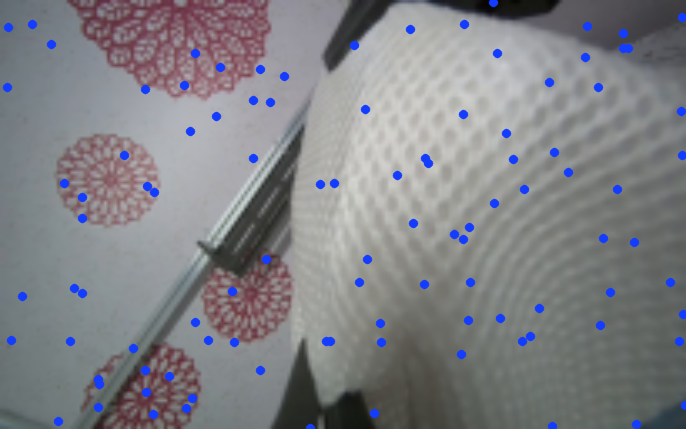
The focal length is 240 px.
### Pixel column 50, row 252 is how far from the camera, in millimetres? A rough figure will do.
455 millimeters

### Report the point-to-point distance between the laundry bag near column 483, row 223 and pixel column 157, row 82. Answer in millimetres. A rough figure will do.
655 millimeters

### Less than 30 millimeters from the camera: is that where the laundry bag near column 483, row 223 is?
no

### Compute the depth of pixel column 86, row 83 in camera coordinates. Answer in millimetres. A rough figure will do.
466 millimeters

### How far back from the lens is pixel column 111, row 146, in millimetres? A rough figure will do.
484 millimeters

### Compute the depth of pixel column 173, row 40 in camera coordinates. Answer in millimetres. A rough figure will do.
520 millimeters

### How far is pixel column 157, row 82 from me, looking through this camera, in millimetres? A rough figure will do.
509 millimeters

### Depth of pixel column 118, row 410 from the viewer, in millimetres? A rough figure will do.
499 millimeters

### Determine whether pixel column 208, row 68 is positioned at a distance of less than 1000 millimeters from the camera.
yes

